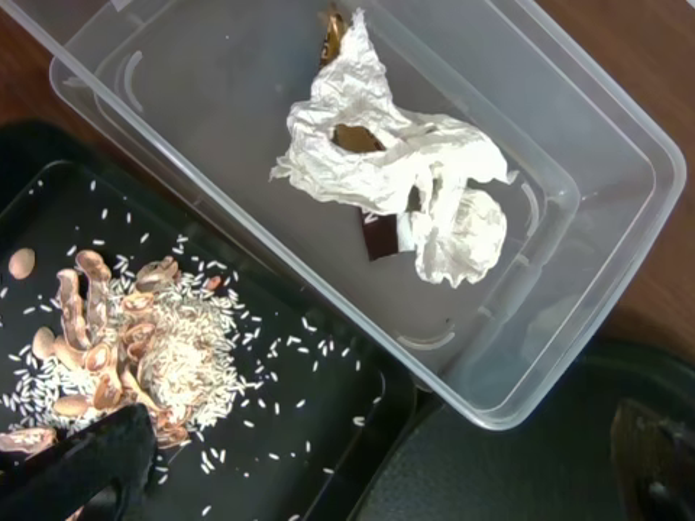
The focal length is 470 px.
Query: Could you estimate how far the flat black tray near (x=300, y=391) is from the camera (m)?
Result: Approximately 0.298 meters.
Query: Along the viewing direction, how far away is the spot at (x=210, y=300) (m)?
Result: It's about 0.297 meters away.
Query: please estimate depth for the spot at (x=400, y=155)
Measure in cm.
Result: I'd estimate 26.7 centimeters.
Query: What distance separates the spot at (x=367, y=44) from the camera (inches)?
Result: Approximately 11.6 inches.
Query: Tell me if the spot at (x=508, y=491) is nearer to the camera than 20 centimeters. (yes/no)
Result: No
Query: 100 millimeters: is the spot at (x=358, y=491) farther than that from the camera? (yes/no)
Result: Yes
